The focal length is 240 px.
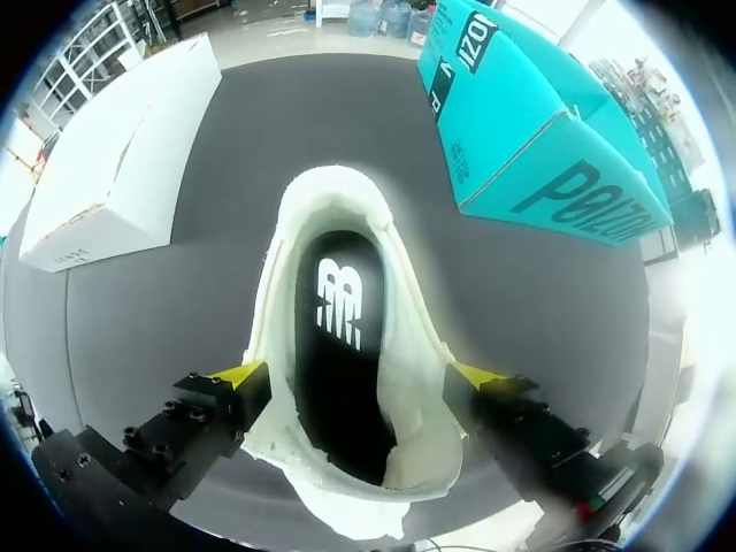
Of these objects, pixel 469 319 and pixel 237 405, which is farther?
pixel 469 319

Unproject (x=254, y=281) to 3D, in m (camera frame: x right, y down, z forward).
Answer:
(-0.091, 0.003, 0.195)

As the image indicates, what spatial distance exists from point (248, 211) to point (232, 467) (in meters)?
0.256

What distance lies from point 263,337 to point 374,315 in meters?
0.074

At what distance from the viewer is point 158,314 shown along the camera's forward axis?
17.9 centimetres

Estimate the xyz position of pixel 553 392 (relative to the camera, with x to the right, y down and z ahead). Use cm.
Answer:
(23.8, 14.2, 20.3)

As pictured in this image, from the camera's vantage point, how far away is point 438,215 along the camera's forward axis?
22.2 cm

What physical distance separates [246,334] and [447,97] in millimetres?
311

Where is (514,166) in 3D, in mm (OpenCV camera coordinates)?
(111, -80, 136)

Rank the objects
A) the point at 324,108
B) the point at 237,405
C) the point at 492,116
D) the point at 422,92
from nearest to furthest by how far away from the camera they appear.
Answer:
the point at 237,405 → the point at 492,116 → the point at 324,108 → the point at 422,92

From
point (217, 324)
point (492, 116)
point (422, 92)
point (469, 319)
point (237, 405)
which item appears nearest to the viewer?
point (237, 405)

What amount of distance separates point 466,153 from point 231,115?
276mm

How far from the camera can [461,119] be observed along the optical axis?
183 mm

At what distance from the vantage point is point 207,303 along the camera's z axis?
18.7cm

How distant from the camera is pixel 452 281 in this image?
0.695ft

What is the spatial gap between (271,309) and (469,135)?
0.213 meters

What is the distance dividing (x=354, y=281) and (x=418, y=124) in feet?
0.700

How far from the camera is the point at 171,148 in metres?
0.171

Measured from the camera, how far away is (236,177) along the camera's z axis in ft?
0.687

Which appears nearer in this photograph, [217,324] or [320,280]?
[320,280]

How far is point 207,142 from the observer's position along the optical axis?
21.4cm

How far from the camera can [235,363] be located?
18.1 cm

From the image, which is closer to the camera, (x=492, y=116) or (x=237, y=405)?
(x=237, y=405)
